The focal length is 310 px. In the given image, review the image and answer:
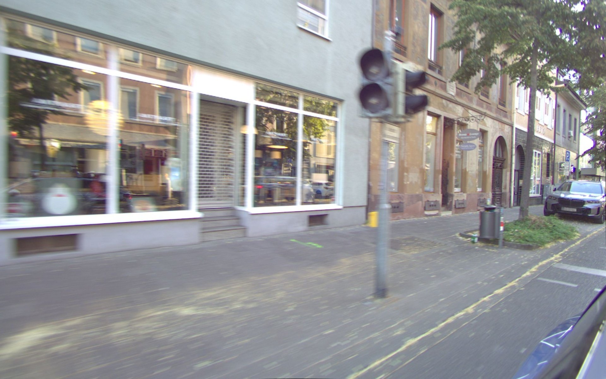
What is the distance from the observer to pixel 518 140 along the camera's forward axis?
1797 centimetres

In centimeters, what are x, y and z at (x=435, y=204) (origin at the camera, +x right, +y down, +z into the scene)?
(518, 69, 1194)

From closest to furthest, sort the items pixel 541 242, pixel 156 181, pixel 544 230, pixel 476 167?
pixel 156 181
pixel 541 242
pixel 544 230
pixel 476 167

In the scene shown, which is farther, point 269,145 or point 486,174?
point 486,174

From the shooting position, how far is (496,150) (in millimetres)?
16567

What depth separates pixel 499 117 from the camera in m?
16.0

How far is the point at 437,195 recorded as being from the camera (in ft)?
39.1

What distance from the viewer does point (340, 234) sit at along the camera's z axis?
7334 millimetres

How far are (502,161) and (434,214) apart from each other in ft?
26.7

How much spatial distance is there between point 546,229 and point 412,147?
14.3ft

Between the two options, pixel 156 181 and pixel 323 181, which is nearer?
pixel 156 181

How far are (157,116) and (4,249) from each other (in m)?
2.74

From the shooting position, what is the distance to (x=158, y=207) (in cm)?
645

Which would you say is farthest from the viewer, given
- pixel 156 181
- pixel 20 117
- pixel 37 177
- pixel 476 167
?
pixel 476 167

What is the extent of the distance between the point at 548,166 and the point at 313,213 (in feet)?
75.4

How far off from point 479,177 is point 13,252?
16.6 m

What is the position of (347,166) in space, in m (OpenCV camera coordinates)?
(1.30, -0.50, 8.43)

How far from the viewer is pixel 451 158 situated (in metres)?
13.0

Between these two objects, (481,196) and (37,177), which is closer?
(37,177)

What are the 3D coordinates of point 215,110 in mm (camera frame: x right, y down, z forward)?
(-1808, -1564, 6767)

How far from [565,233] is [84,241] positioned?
36.5 ft

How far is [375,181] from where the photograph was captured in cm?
948

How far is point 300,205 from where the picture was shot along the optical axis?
7634mm
